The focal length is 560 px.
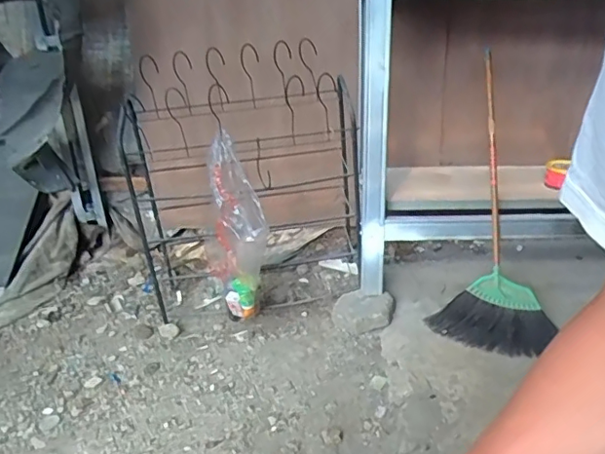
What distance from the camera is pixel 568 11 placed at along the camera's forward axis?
188.5 cm

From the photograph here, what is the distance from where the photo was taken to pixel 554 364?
14.22 inches

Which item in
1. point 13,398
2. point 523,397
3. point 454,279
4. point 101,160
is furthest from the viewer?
point 101,160

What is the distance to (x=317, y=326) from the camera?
6.162 ft

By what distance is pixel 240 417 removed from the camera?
5.048ft

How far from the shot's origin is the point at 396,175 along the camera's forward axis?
84.15 inches

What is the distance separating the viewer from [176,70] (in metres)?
1.657

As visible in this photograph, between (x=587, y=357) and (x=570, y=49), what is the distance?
1827 millimetres

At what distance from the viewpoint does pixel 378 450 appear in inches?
53.82

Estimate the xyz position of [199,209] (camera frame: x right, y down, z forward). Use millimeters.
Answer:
(-386, -64, 2113)

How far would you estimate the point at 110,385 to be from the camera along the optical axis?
66.34 inches

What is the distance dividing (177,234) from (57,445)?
3.245 ft

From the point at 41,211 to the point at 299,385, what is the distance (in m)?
1.267

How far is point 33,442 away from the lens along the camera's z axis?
1.500 meters

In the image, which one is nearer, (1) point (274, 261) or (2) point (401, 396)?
(2) point (401, 396)

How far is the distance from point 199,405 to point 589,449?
1.390m

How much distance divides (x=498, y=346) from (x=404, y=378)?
1.035ft

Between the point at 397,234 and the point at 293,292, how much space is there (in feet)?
1.603

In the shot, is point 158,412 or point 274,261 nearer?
point 158,412

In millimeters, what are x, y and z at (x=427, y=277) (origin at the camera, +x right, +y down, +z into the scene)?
(457, 184, 2019)

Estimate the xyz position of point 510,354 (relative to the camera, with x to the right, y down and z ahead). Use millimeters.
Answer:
(613, 374, 1608)

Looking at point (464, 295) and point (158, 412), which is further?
point (464, 295)

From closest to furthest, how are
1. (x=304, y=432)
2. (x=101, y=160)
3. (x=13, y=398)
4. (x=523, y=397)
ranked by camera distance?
(x=523, y=397) < (x=304, y=432) < (x=13, y=398) < (x=101, y=160)
